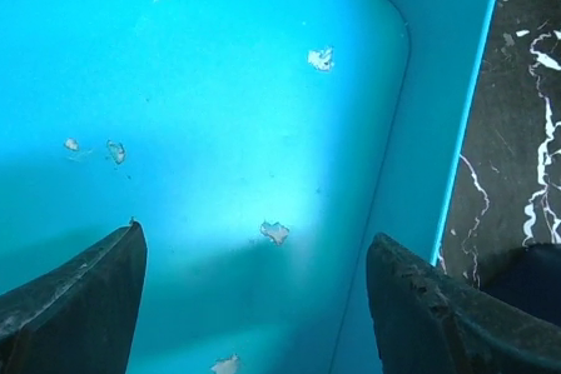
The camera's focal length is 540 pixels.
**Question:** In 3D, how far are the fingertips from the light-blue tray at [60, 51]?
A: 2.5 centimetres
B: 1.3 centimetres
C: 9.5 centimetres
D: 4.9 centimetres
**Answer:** C: 9.5 centimetres

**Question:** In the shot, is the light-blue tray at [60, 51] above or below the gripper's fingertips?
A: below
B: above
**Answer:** B: above

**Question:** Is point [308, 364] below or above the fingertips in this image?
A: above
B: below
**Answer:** B: below

